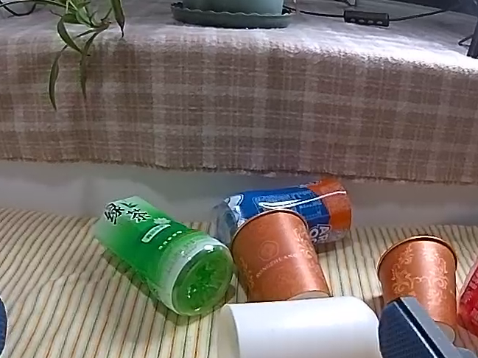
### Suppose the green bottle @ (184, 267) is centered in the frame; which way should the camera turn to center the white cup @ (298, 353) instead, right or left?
Right

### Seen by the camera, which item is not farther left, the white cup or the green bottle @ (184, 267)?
The white cup

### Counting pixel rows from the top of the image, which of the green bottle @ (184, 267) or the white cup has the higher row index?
The white cup

